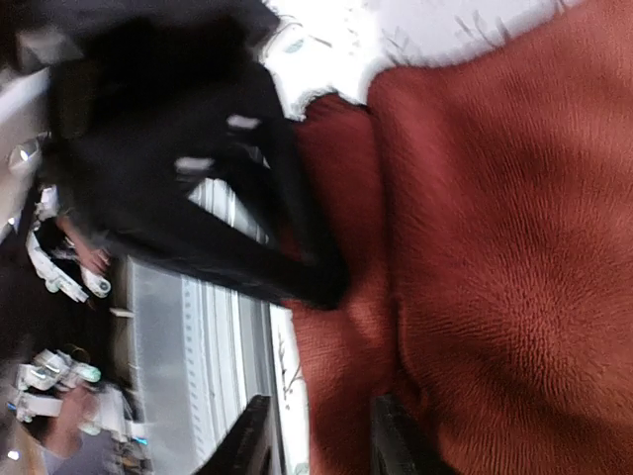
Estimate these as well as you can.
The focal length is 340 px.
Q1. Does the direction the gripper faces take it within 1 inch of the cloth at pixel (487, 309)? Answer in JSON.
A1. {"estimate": false}

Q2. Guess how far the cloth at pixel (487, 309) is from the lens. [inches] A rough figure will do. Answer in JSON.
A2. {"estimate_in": 3}

